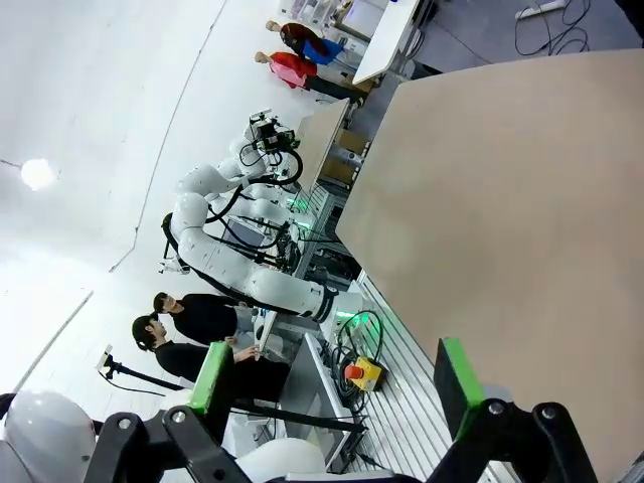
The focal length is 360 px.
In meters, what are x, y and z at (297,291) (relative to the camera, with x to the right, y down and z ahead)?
(-0.082, 0.136, 1.144)

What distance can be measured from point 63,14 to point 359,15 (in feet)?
13.757

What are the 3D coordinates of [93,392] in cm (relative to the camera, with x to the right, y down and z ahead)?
(-199.4, 125.3, 254.9)

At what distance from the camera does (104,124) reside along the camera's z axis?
424.2cm

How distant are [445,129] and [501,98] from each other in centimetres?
19.6

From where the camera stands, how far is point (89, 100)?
4052 mm

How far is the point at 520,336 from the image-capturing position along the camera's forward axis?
440 mm

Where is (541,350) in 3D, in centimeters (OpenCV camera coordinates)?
(28.1, 13.2, 39.9)

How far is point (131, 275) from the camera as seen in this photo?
4583 millimetres

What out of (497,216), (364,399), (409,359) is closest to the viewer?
(497,216)

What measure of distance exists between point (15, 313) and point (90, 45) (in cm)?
362.2

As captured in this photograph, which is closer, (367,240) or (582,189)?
(582,189)

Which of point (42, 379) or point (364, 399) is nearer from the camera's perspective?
point (364, 399)

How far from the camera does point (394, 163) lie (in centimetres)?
103.7

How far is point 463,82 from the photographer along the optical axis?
31.27 inches

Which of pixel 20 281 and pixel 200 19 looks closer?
pixel 20 281

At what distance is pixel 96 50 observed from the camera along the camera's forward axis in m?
3.826

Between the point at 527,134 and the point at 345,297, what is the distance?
80.9 centimetres

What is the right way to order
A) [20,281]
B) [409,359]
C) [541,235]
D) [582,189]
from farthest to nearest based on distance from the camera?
[20,281]
[409,359]
[541,235]
[582,189]

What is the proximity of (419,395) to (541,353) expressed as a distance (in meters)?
0.452

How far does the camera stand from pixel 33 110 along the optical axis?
3.809 meters

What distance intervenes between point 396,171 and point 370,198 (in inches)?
5.87

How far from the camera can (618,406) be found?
26.8cm
